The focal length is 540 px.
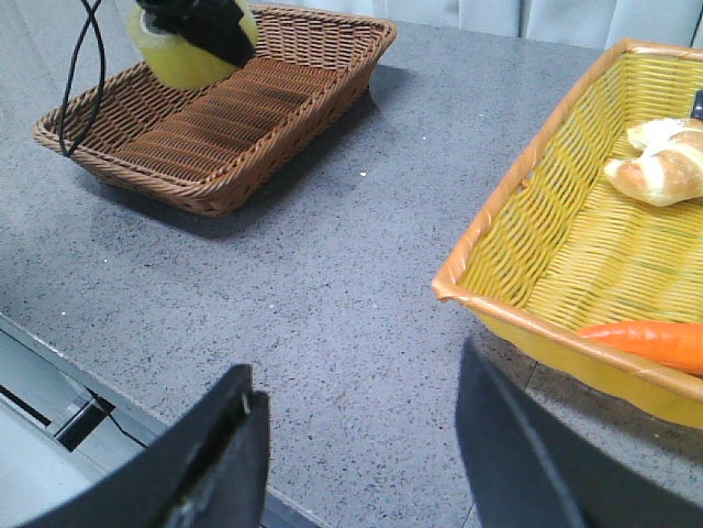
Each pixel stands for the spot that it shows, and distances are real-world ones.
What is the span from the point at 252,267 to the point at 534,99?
0.367m

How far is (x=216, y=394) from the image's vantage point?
96 mm

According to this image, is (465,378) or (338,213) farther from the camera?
(338,213)

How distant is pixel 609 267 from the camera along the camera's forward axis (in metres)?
0.394

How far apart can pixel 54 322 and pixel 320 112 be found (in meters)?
0.301

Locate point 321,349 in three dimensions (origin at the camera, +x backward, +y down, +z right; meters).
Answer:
(-0.384, 0.070, -0.019)

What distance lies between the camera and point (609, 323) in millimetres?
324

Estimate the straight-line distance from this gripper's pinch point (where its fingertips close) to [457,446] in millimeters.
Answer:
232

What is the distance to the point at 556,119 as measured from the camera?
450 mm

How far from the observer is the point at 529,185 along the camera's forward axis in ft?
1.333

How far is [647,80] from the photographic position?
0.512 m

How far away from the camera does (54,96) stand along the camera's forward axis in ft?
2.376

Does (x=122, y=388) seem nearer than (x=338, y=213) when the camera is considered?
Yes

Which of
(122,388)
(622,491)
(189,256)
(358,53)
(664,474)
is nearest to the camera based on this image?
(622,491)

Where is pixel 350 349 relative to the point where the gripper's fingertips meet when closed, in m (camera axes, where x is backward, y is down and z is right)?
(-0.265, 0.037, -0.001)

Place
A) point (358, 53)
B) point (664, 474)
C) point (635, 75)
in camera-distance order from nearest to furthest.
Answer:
point (664, 474)
point (635, 75)
point (358, 53)

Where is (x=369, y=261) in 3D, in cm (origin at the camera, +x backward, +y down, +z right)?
(-44.2, 0.8, 1.8)

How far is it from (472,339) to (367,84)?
0.366 metres

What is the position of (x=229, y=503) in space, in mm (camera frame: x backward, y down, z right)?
(-89, 41, -19)

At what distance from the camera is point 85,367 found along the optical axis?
394 mm

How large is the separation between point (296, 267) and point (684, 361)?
27.5 cm

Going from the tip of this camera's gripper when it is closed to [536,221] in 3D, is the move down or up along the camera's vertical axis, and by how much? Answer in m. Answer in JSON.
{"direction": "up", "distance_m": 0.054}

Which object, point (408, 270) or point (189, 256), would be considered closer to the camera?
point (408, 270)

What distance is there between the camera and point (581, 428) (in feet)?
1.062

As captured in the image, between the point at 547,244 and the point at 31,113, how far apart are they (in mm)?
646

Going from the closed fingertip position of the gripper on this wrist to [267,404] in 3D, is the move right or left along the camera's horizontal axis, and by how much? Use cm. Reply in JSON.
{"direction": "left", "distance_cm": 2.1}

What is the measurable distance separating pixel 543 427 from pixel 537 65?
0.653 m
